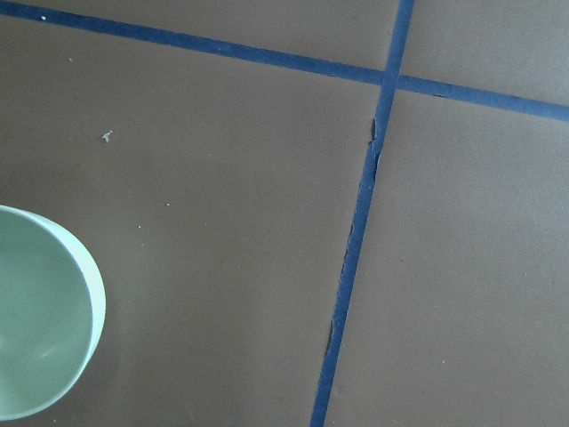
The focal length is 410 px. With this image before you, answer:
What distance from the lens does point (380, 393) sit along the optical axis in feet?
0.991

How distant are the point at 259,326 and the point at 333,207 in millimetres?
102

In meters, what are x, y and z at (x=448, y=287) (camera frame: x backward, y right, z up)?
(-0.295, 0.117, -0.054)

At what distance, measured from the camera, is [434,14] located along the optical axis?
28.3 centimetres

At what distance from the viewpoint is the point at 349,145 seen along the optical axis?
0.291 metres

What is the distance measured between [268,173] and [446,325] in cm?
16.9

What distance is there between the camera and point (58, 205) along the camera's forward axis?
0.988ft

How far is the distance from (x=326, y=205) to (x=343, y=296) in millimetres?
68

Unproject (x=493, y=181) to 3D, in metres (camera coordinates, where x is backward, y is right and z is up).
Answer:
(-0.289, 0.147, 0.021)

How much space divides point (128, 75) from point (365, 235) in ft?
0.671

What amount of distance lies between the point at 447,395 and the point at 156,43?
0.330 metres

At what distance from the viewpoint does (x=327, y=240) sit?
29.6cm

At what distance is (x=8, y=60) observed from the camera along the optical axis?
29.5cm

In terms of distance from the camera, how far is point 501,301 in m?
0.295

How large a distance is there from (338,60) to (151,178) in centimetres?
15.7

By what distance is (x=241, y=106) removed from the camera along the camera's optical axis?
29.2cm

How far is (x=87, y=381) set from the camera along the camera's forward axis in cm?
31.0

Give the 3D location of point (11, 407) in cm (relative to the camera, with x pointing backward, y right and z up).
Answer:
(-26.1, -17.5, -12.5)
